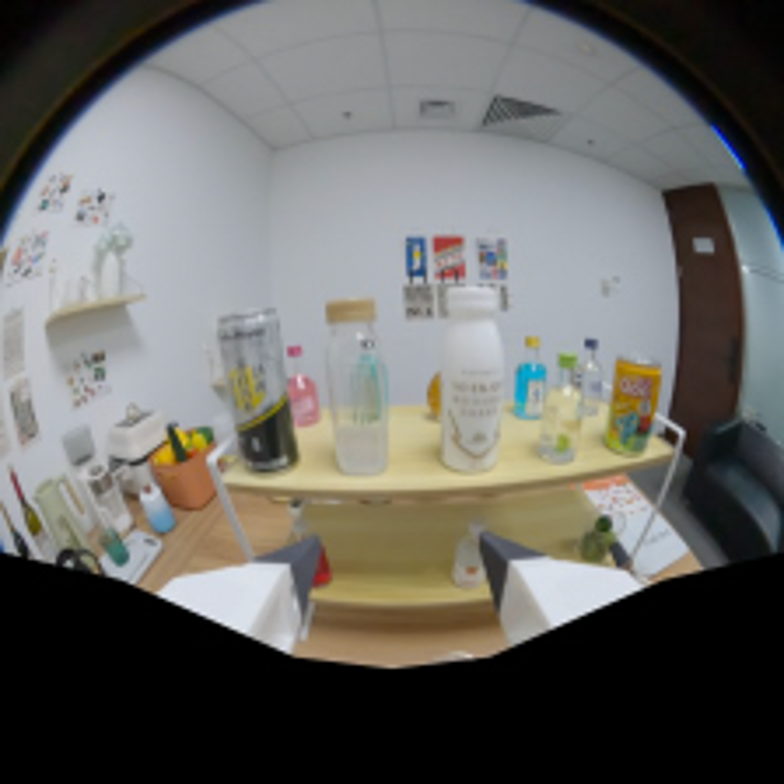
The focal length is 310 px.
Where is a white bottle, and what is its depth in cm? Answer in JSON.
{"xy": [470, 379], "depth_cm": 22.3}
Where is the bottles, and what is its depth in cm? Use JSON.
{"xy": [470, 404], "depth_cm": 22.8}
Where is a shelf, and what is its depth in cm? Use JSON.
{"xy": [439, 477], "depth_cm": 24.5}
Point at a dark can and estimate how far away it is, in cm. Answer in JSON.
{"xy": [257, 393], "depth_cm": 23.1}
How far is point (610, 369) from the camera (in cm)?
201.7
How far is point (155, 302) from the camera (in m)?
0.885
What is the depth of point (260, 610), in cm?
6.1
